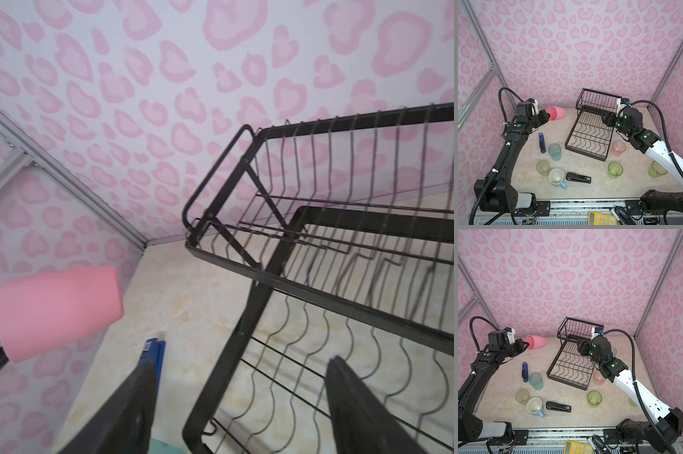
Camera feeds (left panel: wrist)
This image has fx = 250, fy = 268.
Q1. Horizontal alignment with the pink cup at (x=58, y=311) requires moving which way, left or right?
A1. Left

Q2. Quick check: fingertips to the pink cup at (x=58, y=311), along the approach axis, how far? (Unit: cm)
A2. Around 12.6 cm

